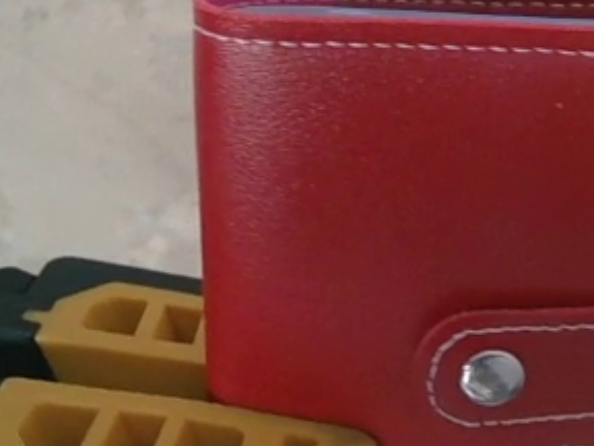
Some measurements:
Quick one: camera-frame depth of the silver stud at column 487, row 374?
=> 12.0 cm
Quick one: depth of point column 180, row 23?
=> 47.0 cm
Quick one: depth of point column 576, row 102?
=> 10.0 cm
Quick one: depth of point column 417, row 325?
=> 12.3 cm
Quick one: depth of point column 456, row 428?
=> 13.2 cm
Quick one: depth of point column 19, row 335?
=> 15.4 cm
